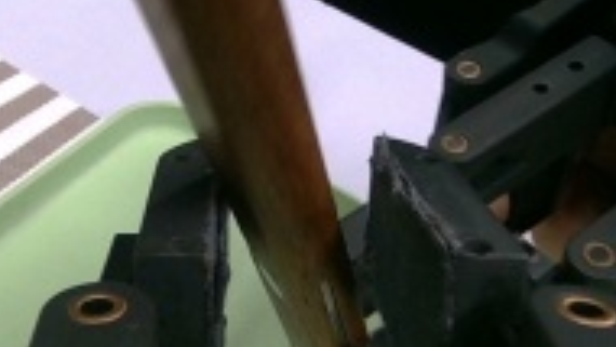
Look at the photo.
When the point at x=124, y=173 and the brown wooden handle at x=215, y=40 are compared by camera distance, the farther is the point at x=124, y=173.
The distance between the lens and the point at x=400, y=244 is 9.2 centimetres.
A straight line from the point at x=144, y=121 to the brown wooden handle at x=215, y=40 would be 25.3 centimetres long.
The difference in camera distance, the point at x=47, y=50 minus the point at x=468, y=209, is 24.9 centimetres.
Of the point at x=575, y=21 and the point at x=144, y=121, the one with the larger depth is the point at x=144, y=121.
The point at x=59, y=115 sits 30.5 centimetres from the camera.
